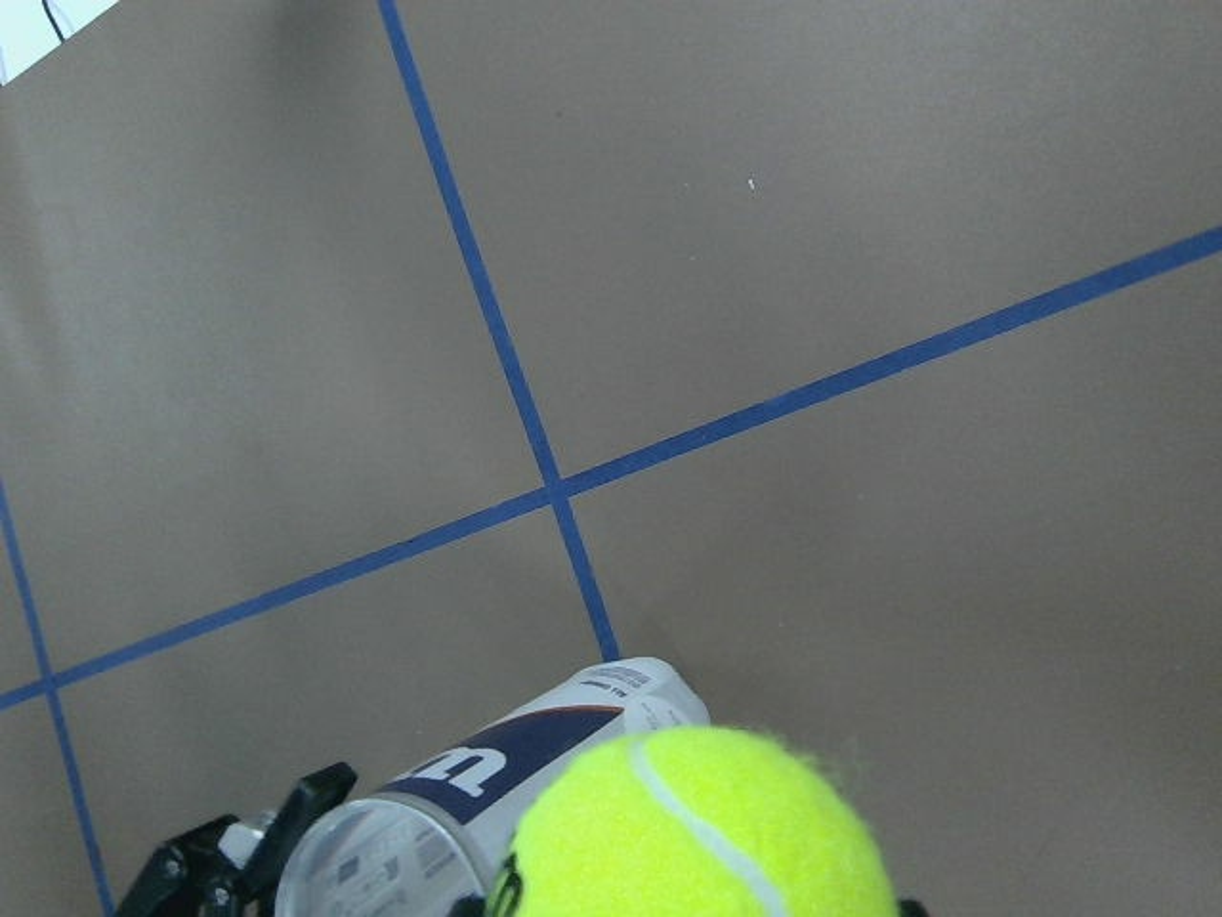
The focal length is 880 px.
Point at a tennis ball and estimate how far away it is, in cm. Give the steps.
Location: (690, 820)
Edges: (522, 821), (860, 821)
Span in the image = 860 - 522 = 338 px
Real span: about 4.8 cm
Depth = focal length * real span / span in the image = 880 * 4.8 / 338 = 12.5 cm
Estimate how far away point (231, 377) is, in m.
0.54
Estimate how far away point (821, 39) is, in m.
0.42
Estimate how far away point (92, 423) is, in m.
0.58
